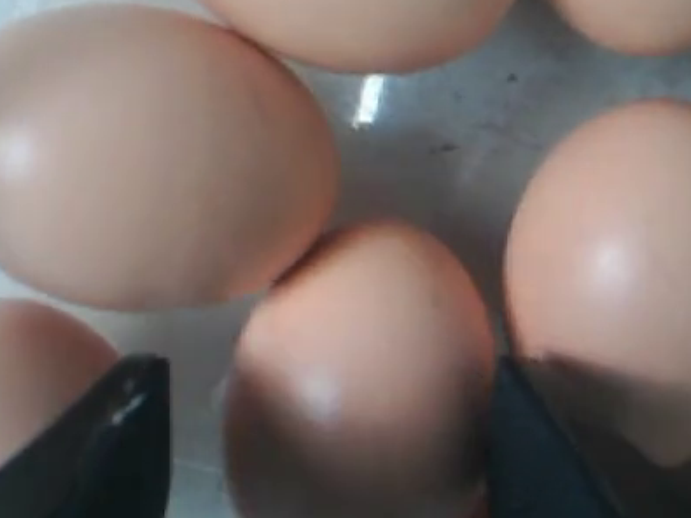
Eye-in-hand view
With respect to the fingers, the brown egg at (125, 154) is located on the left.
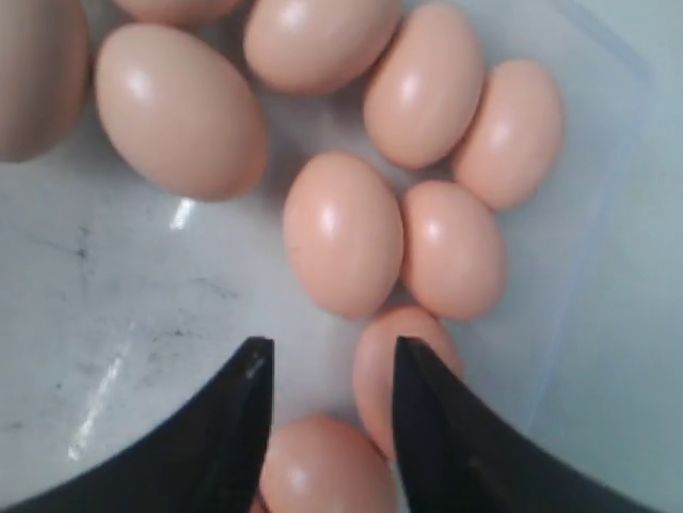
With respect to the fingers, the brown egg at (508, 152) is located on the right.
